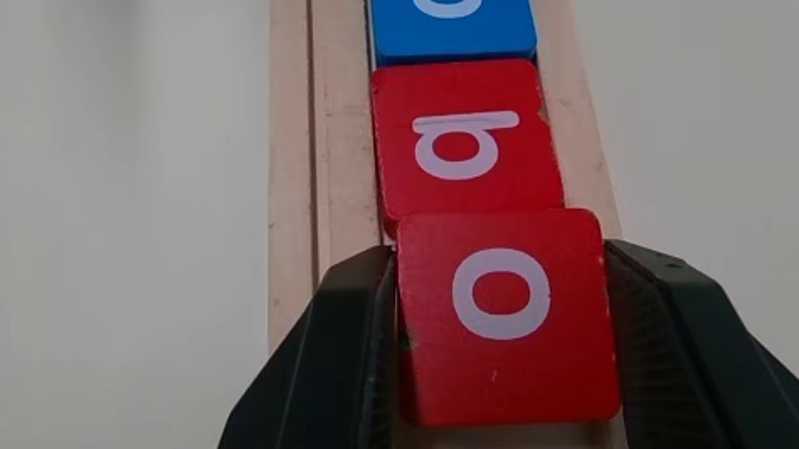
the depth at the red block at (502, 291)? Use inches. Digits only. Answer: 3.5
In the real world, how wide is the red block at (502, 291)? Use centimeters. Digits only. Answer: 2.7
